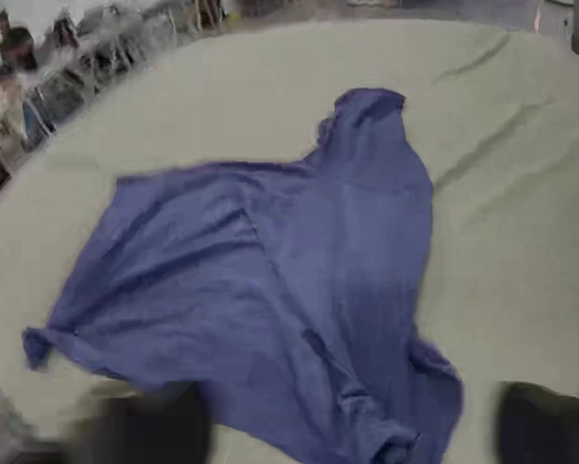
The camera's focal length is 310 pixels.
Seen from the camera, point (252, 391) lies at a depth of 26.5 centimeters.
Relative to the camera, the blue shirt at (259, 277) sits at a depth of 34.1 centimeters.
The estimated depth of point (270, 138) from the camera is 53.1 centimeters.
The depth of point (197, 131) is 61.6 centimeters.
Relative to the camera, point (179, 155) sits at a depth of 57.1 centimeters.
